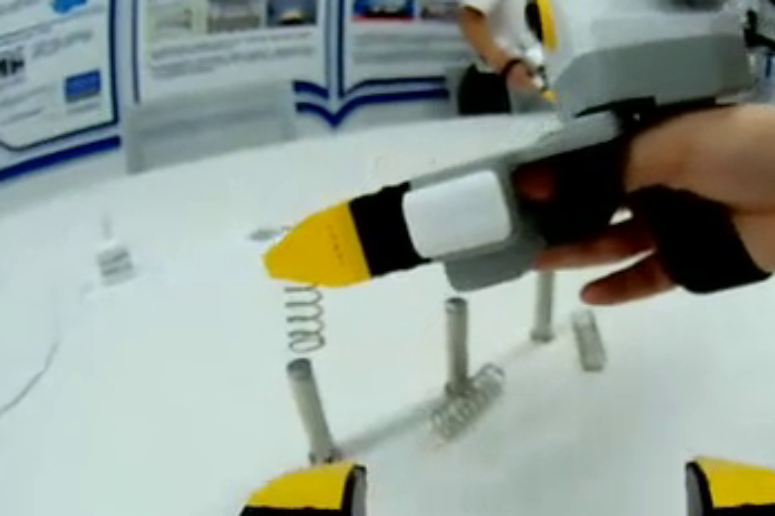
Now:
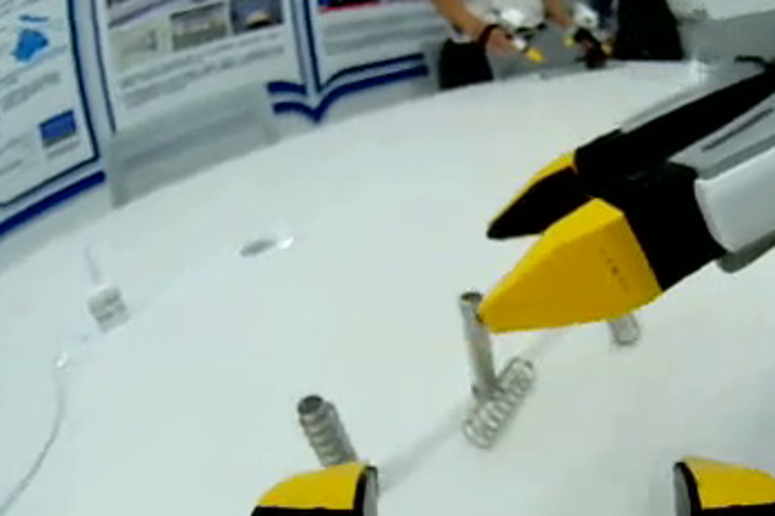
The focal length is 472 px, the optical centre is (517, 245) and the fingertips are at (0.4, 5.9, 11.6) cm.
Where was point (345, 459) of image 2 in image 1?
[323, 437]
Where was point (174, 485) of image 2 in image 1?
[157, 438]
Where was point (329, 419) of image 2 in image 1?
[312, 384]
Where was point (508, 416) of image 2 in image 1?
[475, 414]
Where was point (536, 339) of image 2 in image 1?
[509, 349]
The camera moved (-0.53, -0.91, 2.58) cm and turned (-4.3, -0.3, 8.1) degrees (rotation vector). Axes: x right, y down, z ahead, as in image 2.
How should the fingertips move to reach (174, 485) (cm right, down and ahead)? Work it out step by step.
Same point in image 1: (157, 438)
Lens distortion: too large to triangulate
Depth: about 17.3 cm
Right of the camera: about -17.9 cm
Down from the camera: about 12.5 cm
Offset = (right, down, depth) - fingertips = (-17.9, 12.5, 17.3) - (0.4, 5.9, 11.6) = (-18.3, 6.6, 5.7) cm
Between the fingers? no
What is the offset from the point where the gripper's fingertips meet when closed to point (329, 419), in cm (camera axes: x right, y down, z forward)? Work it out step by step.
Same point in image 1: (312, 384)
Lens distortion: significant, but it mostly cancels in the depth
With the camera's turn undone = (312, 384) rotated by (4.3, 0.3, -8.1) degrees = (338, 373)
Parallax in y = 373 - 419 = -46 px
Pixels from centre = 373 - 245 = 128 px
Depth = (focal length * move down - pixels from centre * move ahead) / parallax = (472 * (-0.91) - 128 * 2.58) / (-46) = (-429.52 - 330.24) / (-46) = -759.76 / (-46) = 16.5 cm
Right of the camera: about -7.3 cm
Down from the camera: about 6.8 cm
Offset = (right, down, depth) - fingertips = (-7.3, 6.8, 16.5) - (0.4, 5.9, 11.6) = (-7.7, 0.9, 4.9) cm
Between the fingers? no
